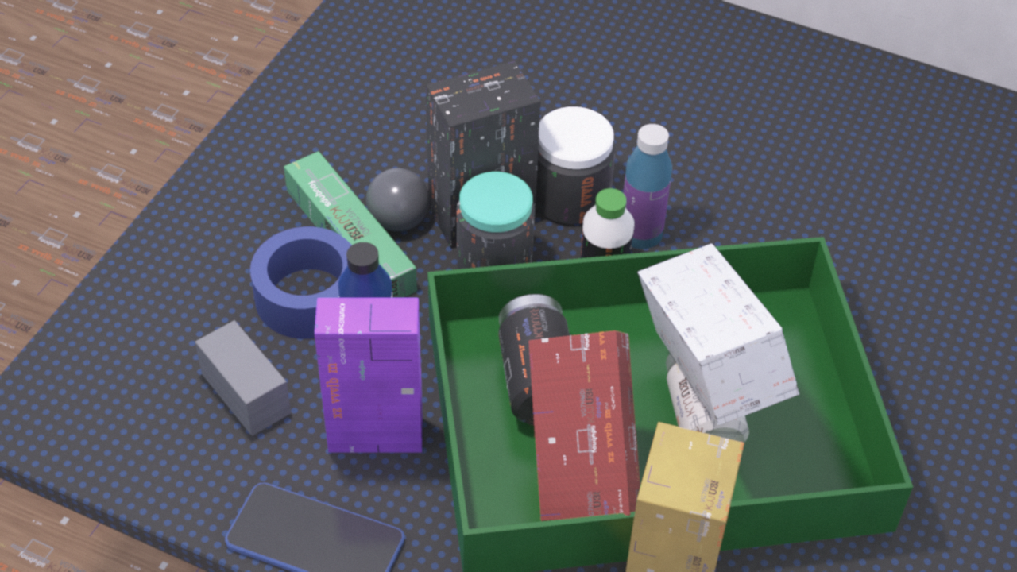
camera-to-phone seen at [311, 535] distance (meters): 1.42
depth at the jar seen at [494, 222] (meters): 1.54
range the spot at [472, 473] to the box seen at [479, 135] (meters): 0.33
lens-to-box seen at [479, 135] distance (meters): 1.55
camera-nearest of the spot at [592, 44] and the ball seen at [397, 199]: ball seen at [397, 199]
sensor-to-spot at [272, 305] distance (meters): 1.55
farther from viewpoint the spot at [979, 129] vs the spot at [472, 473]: spot at [979, 129]
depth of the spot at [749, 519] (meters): 1.39
